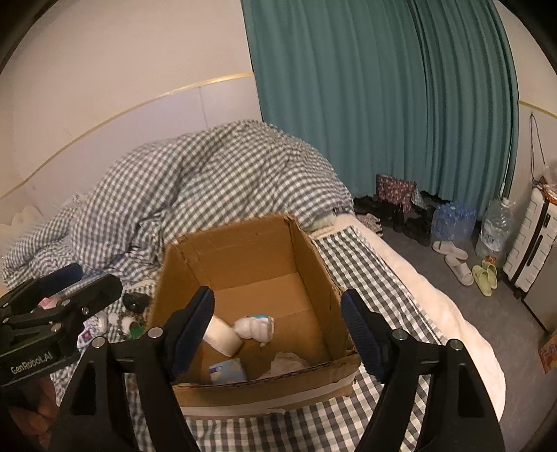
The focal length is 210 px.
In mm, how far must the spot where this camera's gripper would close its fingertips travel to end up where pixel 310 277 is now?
206

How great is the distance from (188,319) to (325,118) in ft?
5.006

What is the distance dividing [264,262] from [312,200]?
19.3 centimetres

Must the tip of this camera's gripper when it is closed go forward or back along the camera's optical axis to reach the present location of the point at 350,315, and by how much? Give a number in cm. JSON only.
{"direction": "back", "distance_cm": 3.2}

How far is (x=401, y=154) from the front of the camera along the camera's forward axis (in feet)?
5.279

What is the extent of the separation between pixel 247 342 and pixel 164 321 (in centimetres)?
14.4

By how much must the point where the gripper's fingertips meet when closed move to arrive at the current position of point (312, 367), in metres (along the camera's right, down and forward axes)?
(0.025, 0.069, 0.015)

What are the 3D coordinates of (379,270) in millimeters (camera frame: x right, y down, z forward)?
(201, 73, 391)

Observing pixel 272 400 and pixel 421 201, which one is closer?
pixel 272 400

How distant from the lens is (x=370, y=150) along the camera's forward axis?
1.543 m

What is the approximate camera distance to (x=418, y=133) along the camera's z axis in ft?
4.916

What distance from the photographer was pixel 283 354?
0.257 m

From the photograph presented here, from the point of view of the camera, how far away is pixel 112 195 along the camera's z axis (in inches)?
15.90

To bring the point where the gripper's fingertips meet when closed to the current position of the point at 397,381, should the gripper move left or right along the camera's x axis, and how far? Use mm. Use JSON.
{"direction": "right", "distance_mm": 38}

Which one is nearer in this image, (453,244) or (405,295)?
(405,295)

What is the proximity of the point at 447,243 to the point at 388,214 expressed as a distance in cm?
53.2

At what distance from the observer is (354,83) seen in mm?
1209

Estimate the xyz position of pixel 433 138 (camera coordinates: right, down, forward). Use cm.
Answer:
(147.7, -90.6, 149.8)

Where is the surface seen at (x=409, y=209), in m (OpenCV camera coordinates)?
(1.141, -0.205, 1.612)

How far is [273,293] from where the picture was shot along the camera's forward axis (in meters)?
0.408

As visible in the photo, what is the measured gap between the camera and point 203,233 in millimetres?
359

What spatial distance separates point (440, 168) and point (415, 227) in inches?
33.56

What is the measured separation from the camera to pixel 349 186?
1.662m

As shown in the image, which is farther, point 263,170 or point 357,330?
point 263,170

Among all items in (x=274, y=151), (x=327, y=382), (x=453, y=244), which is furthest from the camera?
(x=453, y=244)

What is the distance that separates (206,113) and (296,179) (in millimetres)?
935

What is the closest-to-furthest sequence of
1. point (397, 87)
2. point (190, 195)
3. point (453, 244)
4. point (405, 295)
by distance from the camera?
point (405, 295)
point (190, 195)
point (453, 244)
point (397, 87)
